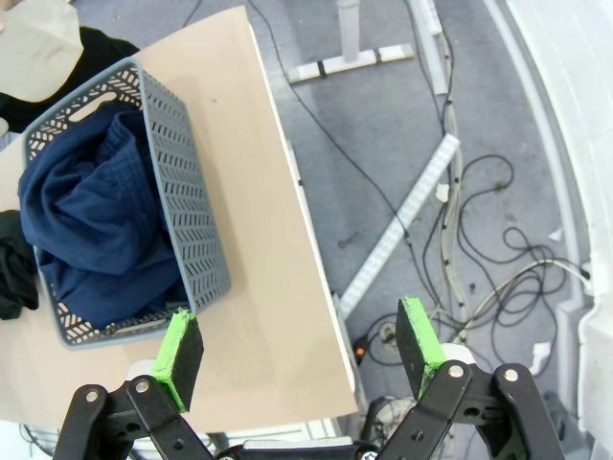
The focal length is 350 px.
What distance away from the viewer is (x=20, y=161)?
0.50 m

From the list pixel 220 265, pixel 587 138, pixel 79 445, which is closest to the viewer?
pixel 79 445

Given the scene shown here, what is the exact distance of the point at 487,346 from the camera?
1.22m

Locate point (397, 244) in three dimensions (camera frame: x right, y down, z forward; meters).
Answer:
(0.336, 0.028, 1.261)

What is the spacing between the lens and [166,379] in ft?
0.32

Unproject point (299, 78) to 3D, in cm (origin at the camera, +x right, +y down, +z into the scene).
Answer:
(-3.0, -62.3, 127.5)

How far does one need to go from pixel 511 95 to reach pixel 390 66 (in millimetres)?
515

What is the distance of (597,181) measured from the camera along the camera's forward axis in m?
0.92

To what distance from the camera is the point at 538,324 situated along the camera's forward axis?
46.35 inches

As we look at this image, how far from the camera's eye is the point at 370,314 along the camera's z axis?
129.0 centimetres

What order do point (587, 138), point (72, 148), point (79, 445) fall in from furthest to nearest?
1. point (587, 138)
2. point (72, 148)
3. point (79, 445)

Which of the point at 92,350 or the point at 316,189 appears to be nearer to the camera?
the point at 92,350

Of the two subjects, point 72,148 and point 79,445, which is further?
point 72,148

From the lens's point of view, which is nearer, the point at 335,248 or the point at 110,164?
the point at 110,164

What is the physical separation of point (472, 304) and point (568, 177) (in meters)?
0.64

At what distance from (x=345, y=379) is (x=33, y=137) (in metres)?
0.53

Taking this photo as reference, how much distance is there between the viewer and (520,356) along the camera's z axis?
1.20m

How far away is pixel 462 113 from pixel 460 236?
1.555 feet

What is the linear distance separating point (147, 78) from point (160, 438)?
36.0cm

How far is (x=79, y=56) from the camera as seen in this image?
21.95 inches

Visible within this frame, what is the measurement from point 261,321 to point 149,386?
352mm

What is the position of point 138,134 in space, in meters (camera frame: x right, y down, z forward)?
(-0.198, -0.120, 0.366)

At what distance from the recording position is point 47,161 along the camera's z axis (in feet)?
0.96
